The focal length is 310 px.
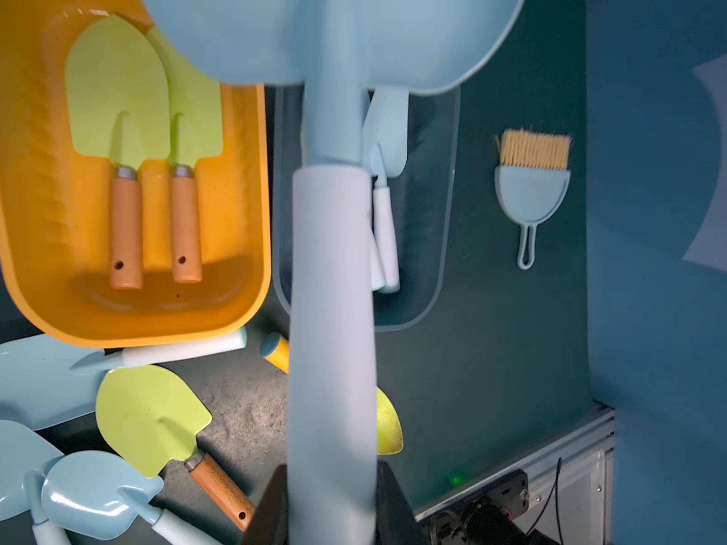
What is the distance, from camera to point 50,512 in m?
0.224

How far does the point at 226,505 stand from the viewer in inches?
10.85

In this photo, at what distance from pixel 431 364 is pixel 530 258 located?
0.195 metres

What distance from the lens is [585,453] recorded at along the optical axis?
55.4cm

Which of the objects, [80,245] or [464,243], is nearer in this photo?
[80,245]

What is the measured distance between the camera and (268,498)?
72 millimetres

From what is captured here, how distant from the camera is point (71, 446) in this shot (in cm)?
23.7

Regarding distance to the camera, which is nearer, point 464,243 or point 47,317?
point 47,317

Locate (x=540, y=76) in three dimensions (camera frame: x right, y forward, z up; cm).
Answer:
(21.5, 41.8, 22.7)

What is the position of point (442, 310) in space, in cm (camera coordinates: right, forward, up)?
(9.6, 39.4, -4.7)

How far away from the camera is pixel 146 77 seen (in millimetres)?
226

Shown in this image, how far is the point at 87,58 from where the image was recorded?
0.214m

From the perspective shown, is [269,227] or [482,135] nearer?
[269,227]

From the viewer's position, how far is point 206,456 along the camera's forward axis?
0.909 ft

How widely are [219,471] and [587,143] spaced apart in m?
0.600

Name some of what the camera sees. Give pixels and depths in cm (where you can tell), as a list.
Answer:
- light blue shovel (332, 291)
- blue box (444, 237): 30.4 cm

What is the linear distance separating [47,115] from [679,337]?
0.733 meters

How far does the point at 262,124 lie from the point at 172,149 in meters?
0.084
